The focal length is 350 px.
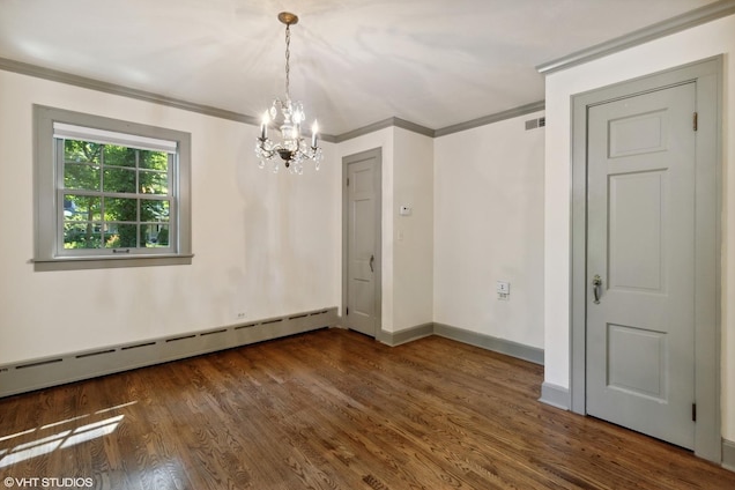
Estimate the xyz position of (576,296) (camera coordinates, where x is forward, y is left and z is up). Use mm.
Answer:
(2683, -1597, -394)

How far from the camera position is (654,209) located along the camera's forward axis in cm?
235

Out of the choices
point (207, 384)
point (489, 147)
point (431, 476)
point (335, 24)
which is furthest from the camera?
point (489, 147)

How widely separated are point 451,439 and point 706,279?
6.14ft

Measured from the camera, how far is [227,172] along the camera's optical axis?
13.1ft

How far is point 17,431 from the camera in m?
2.38

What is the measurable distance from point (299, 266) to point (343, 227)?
82 cm

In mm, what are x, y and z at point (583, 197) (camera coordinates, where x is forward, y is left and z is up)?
(2636, -1620, 361)

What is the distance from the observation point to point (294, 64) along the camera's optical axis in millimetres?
2897

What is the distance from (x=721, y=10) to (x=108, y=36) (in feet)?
13.0

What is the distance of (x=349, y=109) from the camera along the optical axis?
12.8 ft

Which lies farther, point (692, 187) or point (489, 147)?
point (489, 147)

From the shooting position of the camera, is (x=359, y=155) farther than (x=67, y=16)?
Yes

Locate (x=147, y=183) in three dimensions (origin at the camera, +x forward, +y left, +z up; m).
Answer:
(3.63, 2.28, 0.64)

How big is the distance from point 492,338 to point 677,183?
7.87 ft

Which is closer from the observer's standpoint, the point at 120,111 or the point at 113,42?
the point at 113,42

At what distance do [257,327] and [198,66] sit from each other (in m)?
2.82

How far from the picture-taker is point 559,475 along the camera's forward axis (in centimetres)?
198

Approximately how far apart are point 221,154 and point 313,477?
3341 mm

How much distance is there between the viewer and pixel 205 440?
90.3 inches

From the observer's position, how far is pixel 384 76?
3.11 m

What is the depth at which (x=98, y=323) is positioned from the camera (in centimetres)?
324

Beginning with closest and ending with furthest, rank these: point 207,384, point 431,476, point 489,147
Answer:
point 431,476 < point 207,384 < point 489,147
